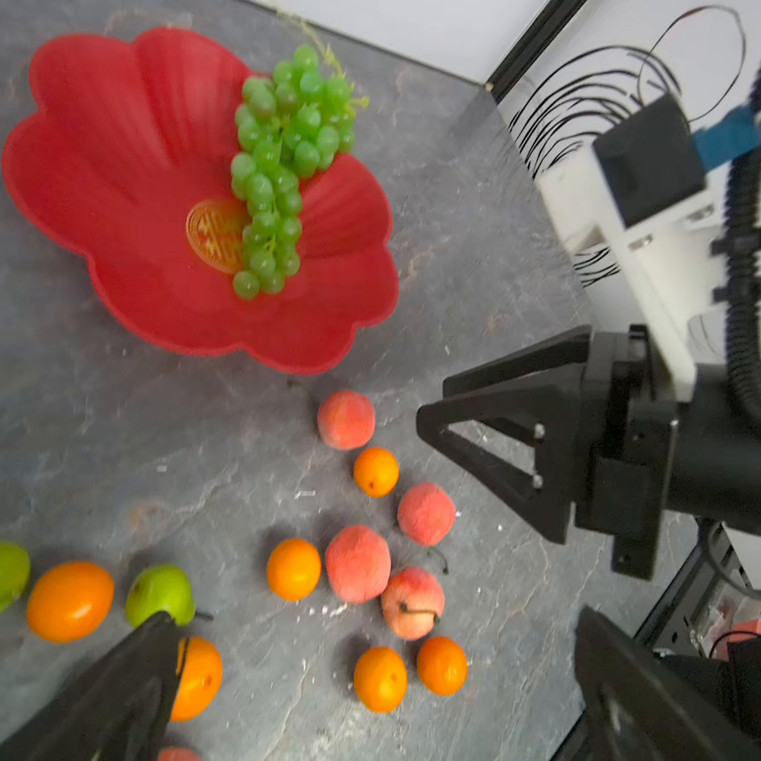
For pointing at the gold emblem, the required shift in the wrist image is up.
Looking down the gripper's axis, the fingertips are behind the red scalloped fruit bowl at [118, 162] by 10 inches.
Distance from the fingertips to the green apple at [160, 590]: 6 inches.
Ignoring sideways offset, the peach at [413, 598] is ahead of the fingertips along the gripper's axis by 5 inches.
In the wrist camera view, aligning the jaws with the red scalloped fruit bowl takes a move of 7 inches to the left and 3 inches up.
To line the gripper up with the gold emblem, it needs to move 5 inches to the left.
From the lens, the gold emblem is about 13 inches away.
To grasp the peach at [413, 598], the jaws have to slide right.
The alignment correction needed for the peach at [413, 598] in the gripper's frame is 1 inch to the right and 6 inches down.
